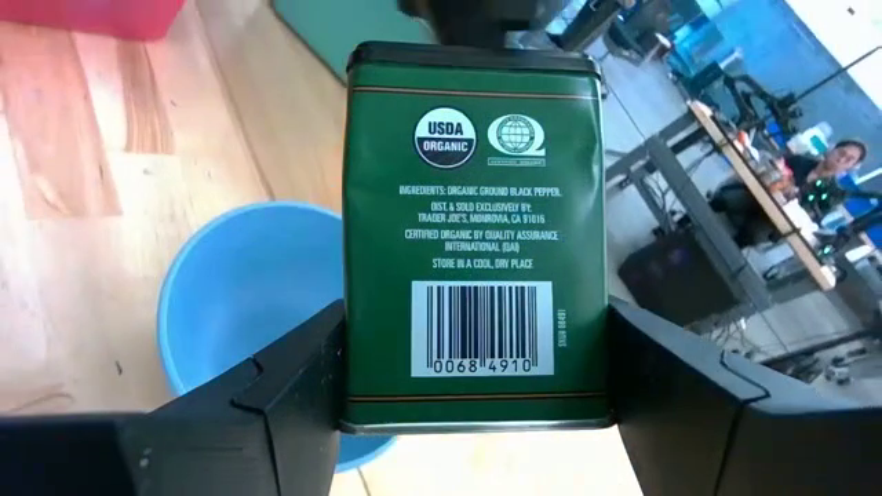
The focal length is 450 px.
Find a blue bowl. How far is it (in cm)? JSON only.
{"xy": [255, 273], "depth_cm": 27.7}
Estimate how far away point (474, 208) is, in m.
0.094
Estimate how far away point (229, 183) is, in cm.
33.1
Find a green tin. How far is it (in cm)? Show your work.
Pixel: (476, 232)
Edges: (475, 50), (478, 429)
Size in pixels = sqrt((478 - 475)^2 + (429 - 50)^2) = 379 px
Physical size ≈ 8.0 cm
Distance from the camera = focal length * physical size / size in pixels = 450 * 8.0 / 379 = 9.5 cm
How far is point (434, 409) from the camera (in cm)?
8.8
